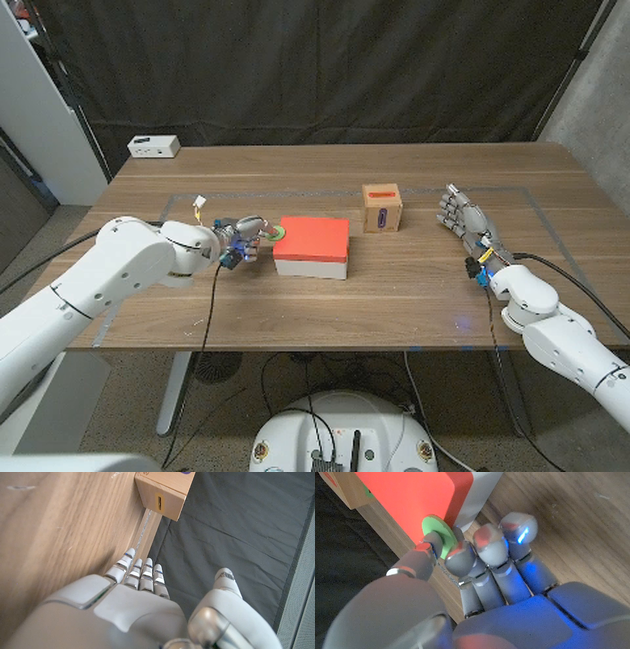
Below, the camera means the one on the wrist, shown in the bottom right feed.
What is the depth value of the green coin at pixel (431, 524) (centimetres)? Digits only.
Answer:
13.1
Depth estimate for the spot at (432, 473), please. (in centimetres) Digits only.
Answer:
11.3
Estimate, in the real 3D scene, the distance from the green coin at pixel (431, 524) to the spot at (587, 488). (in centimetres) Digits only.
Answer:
12.5
